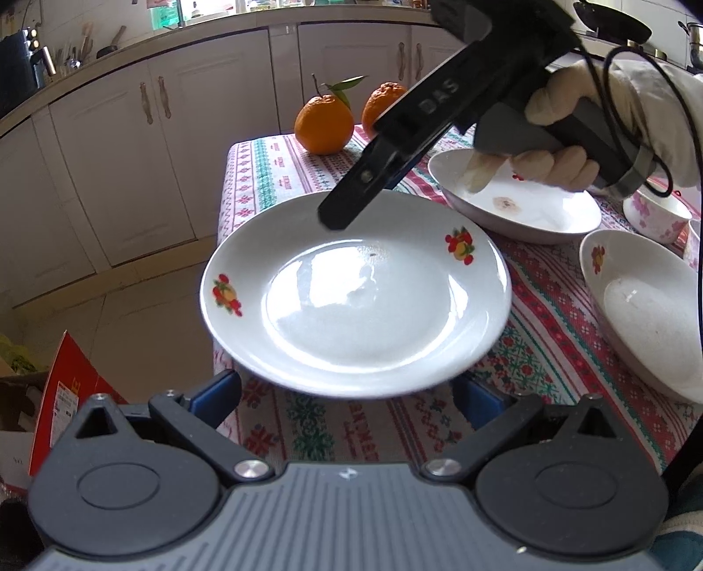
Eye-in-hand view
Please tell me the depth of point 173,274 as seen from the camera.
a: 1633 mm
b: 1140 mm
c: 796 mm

b

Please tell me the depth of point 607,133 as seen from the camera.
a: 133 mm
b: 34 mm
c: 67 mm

a

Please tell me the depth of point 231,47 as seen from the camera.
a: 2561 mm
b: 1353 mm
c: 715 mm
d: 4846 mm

c

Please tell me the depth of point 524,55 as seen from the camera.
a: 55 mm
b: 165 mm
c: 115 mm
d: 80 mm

c

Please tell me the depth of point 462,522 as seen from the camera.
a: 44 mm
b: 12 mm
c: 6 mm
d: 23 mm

a

